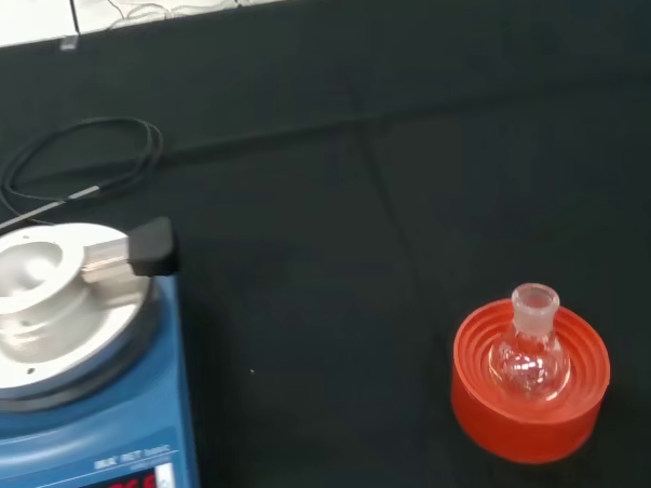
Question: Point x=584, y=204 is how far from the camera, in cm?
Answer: Looks like 58.4 centimetres.

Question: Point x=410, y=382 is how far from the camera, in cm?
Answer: Looks like 46.9 centimetres.

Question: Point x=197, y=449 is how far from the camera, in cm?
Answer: Looks like 44.9 centimetres.

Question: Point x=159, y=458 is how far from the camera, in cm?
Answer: Looks like 38.1 centimetres.

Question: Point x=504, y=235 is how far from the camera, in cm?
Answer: Looks like 56.6 centimetres.

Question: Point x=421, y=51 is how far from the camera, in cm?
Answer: Looks like 80.2 centimetres.

